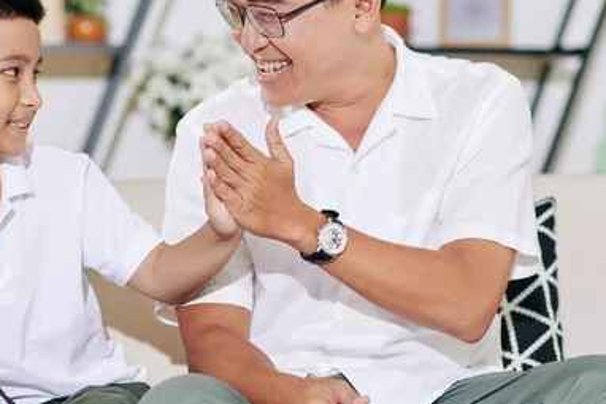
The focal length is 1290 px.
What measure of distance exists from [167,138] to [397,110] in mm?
2209

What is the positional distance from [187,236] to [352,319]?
11.2 inches

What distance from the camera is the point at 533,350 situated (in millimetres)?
2187

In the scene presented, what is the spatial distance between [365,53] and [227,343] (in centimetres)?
52

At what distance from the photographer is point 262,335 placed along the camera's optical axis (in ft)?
6.60

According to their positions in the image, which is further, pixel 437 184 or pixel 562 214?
pixel 562 214

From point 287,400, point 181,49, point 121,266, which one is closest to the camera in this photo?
point 287,400

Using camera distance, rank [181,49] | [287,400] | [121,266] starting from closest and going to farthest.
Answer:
[287,400] < [121,266] < [181,49]

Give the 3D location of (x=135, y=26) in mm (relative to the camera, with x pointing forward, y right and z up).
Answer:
(4140, -536, 564)

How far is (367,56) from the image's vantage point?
6.75ft

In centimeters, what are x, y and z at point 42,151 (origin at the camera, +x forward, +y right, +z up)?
(210, -42, 8)

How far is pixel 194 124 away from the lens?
203cm

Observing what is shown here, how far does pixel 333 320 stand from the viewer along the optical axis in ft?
6.38

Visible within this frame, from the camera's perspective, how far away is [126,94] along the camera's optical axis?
175 inches

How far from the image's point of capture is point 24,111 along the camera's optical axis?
1966 millimetres

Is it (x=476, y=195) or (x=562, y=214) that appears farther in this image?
(x=562, y=214)

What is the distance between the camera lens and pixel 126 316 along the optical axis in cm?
225

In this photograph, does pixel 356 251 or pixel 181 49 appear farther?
pixel 181 49

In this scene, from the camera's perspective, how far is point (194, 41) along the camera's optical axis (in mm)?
4016

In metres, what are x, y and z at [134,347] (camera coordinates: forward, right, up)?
(2.24, -0.29, -0.25)

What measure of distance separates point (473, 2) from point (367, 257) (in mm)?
2795

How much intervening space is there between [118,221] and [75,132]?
7.85ft

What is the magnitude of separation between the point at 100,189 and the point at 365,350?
0.51 m
